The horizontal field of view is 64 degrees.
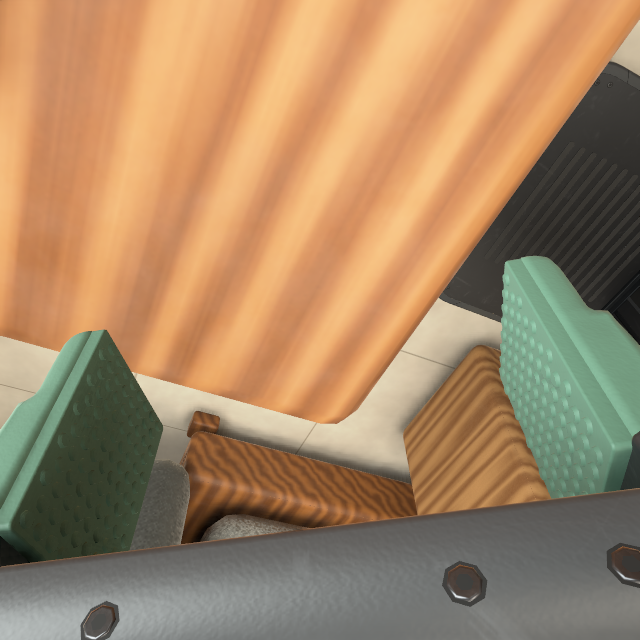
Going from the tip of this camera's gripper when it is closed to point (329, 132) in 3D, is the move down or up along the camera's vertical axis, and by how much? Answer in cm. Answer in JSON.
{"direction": "up", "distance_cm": 10.3}

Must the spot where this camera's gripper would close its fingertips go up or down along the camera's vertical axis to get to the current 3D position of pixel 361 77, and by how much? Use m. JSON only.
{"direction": "up", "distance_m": 0.123}

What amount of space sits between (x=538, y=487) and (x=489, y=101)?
3.136 feet

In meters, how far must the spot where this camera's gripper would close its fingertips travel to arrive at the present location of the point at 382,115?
0.166

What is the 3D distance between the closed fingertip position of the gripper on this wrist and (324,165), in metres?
0.163

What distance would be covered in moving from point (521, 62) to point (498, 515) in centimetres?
23.9

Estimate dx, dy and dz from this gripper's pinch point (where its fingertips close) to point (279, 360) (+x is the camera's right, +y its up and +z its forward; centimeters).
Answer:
(-2.6, -1.9, 22.2)

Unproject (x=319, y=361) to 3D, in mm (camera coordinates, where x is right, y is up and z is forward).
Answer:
(0, -29, 354)

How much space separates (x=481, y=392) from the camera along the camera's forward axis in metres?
1.266

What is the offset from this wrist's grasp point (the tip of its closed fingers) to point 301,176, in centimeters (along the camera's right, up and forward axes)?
(-0.8, 8.5, 14.0)

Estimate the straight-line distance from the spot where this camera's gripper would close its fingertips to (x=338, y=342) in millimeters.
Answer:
213

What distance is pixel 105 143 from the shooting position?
25.7cm

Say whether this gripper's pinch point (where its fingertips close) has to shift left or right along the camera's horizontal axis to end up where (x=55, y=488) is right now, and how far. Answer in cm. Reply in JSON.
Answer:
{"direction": "left", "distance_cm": 4.8}

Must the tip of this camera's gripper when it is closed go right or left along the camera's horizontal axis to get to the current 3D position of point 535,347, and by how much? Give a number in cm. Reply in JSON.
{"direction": "right", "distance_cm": 4.4}

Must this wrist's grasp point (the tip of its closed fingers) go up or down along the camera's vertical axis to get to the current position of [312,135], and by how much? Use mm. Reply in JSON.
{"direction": "up", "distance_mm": 102}

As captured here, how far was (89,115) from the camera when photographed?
249 millimetres

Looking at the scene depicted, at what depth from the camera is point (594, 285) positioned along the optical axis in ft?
3.139

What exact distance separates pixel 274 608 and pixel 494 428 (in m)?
1.211

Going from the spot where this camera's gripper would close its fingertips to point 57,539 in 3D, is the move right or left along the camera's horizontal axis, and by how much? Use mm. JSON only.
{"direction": "left", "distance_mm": 46}

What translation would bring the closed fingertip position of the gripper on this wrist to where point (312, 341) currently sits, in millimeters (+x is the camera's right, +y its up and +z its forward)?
(-3, -6, 212)
